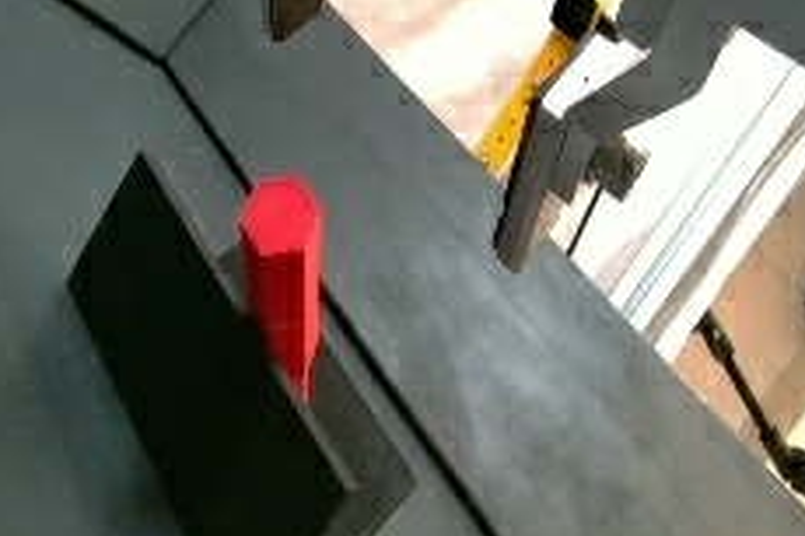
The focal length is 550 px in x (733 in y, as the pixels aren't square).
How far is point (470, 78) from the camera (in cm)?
66.7
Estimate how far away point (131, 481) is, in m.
0.165
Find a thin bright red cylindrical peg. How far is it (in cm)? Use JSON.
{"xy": [278, 222], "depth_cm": 15.1}
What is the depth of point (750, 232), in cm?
50.6
